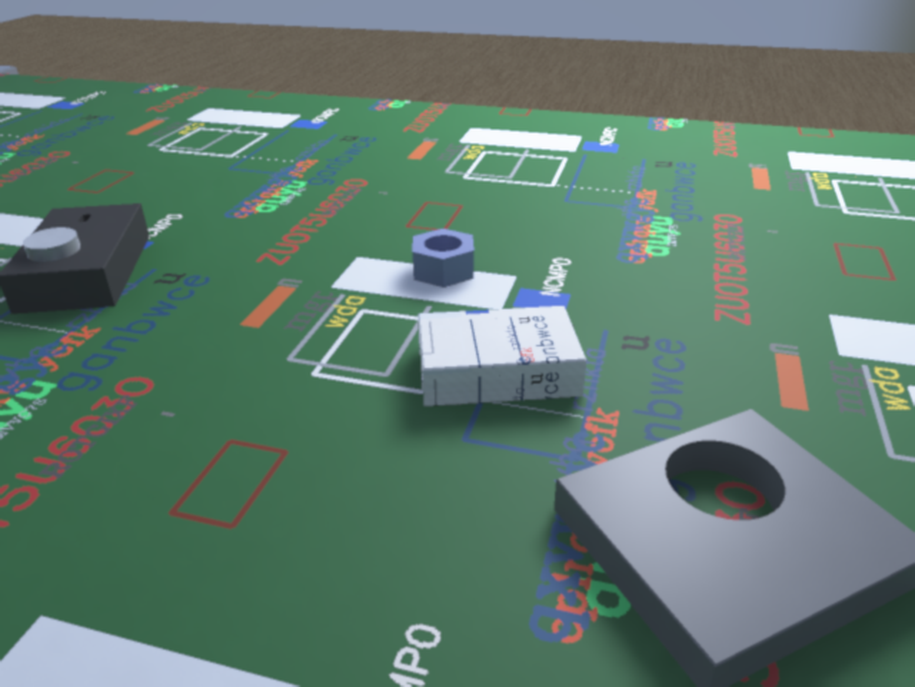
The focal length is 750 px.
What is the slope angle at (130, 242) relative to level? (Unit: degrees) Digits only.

90

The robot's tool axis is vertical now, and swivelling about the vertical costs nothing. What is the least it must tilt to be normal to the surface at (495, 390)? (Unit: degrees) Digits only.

90

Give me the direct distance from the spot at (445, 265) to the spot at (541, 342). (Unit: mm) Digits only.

93

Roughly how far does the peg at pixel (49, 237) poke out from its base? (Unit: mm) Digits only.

7

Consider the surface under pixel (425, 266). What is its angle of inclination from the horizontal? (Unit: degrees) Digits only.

90

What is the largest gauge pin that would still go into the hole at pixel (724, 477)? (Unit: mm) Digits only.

38

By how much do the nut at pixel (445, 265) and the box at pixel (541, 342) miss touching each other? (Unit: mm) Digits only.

56

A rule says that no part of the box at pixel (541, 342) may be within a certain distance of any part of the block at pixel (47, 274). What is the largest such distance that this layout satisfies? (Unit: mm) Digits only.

161

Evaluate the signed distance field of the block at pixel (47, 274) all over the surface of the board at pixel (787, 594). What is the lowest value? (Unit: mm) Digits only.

251

